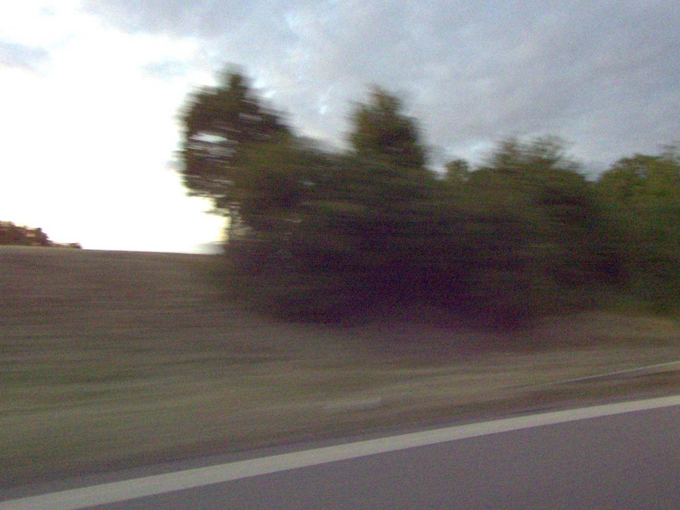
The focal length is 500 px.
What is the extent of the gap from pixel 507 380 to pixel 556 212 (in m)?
10.8

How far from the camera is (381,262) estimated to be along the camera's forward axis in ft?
37.8

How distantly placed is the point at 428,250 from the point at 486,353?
2346 mm

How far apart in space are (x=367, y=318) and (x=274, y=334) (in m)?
2.23

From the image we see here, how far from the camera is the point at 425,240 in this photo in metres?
10.8

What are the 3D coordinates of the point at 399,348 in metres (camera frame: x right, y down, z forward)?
(1.15, 1.74, 9.80)

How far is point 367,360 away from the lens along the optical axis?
29.3 feet

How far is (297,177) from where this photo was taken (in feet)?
36.6

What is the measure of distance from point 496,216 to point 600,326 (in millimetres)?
4322

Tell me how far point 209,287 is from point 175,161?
25.2 ft

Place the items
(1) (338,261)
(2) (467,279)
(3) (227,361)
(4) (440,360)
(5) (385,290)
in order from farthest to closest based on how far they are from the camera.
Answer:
(5) (385,290) > (2) (467,279) > (1) (338,261) > (4) (440,360) > (3) (227,361)

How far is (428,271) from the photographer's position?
11.1m

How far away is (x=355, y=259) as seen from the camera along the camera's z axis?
10.1 m

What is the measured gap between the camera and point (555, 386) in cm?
651

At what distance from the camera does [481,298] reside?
11367 millimetres

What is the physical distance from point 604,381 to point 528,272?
494cm

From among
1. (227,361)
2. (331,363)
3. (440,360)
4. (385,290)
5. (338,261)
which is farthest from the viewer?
(385,290)

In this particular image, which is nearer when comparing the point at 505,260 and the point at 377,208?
the point at 377,208

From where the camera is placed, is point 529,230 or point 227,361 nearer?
point 227,361

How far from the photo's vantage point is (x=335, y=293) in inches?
412

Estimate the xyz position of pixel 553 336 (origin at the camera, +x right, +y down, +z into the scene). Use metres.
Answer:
(4.92, 1.81, 11.87)

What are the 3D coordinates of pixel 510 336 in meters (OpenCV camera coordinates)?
(3.78, 1.74, 11.37)

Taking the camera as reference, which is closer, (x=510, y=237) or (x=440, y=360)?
(x=440, y=360)
